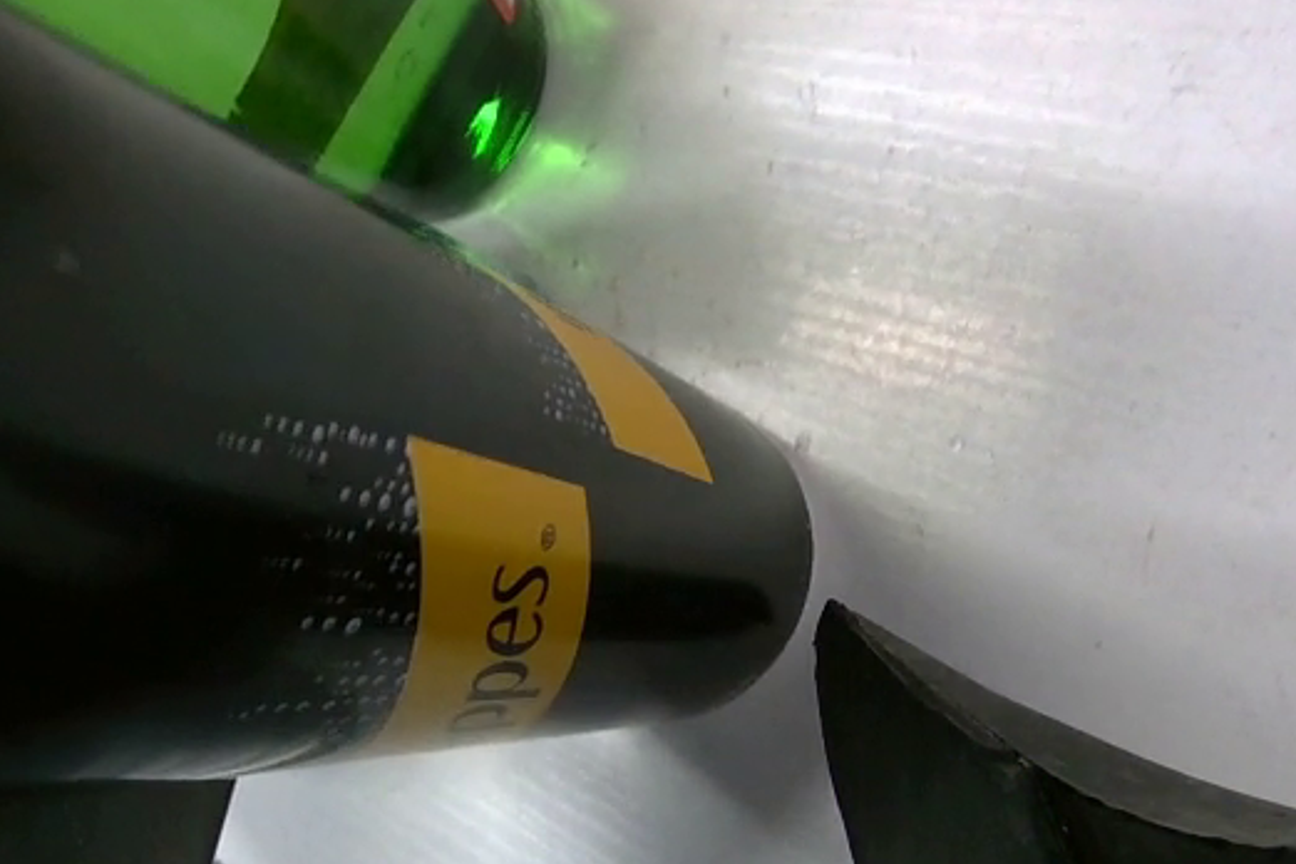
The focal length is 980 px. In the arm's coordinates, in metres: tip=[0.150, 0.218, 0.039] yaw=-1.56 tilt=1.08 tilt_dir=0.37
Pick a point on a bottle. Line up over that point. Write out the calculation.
Bottle: at (373, 50)
Where the gripper would land: (638, 633)
Gap right in the picture ≈ -0.027 m
Gap up in the picture ≈ 0.098 m
Picture right, in the arm's axes = (cos(yaw), sin(yaw)) = (cos(-1.56), sin(-1.56)) = (0.011, -1.000)
Picture up, in the arm's axes = (-sin(yaw), cos(yaw)) = (1.000, 0.011)
Move = gap right × picture right + gap up × picture up = -0.027 × (0.011, -1.000) + 0.098 × (1.000, 0.011) = (0.098, 0.028) m
Goal = tip + move = (0.150, 0.218) + (0.098, 0.028) = (0.248, 0.246) m
Distance to move = √(0.098² + 0.028²) = 0.102 m
Lined up to begin with (within 0.02 m)? 0.102 ≥ 0.02, so no
